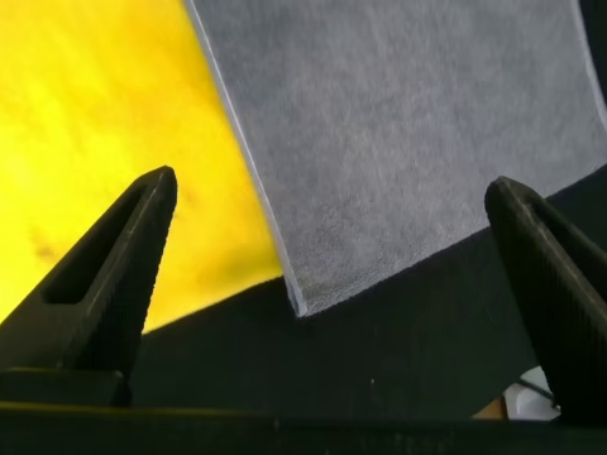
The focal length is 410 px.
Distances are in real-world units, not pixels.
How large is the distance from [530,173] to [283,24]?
0.776ft

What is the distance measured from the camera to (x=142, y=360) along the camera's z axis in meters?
0.24

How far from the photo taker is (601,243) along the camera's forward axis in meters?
0.40

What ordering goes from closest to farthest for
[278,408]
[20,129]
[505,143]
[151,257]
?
[151,257], [20,129], [278,408], [505,143]

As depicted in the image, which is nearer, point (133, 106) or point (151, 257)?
point (151, 257)

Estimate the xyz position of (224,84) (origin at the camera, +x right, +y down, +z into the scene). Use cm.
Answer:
(-4.6, -8.3, 23.5)

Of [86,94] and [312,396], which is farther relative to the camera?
[312,396]

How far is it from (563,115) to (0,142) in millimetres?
414

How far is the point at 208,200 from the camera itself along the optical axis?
24.9cm

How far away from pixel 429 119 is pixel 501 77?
0.08 meters

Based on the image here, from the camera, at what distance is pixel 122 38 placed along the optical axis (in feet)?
0.74

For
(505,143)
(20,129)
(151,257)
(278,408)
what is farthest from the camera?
(505,143)

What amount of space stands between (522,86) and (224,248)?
0.27 m

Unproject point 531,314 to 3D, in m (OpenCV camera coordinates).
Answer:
(0.054, 0.021, 0.099)

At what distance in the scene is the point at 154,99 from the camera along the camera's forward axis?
0.768 feet

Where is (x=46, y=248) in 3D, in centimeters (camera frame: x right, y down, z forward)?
(-14.0, 1.1, 21.6)

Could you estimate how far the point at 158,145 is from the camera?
236mm

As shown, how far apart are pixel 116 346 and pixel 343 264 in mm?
205

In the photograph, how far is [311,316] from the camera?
282mm

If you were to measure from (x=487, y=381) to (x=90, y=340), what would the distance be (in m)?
0.35

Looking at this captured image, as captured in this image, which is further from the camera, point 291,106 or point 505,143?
point 505,143

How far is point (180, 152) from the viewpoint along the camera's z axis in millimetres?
241

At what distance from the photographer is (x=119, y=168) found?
0.23 m
